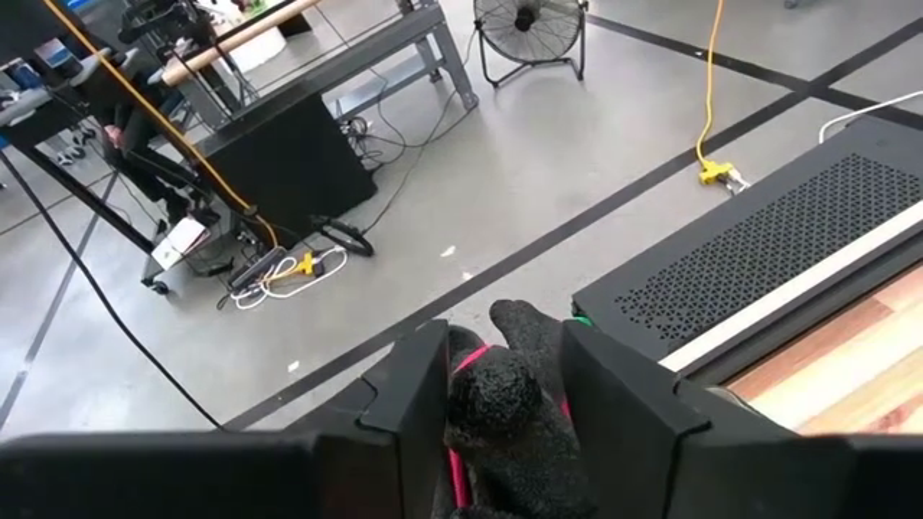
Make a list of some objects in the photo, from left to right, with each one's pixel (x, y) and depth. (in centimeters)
- power strip: [248, 276]; 222.8 cm
- white cable: [250, 299]; 214.7 cm
- black panel: [284, 153]; 201.9 cm
- metal workbench: [423, 26]; 227.9 cm
- yellow extension cord: [711, 172]; 162.3 cm
- black perforated metal box: [723, 261]; 59.0 cm
- black panel: [837, 206]; 58.2 cm

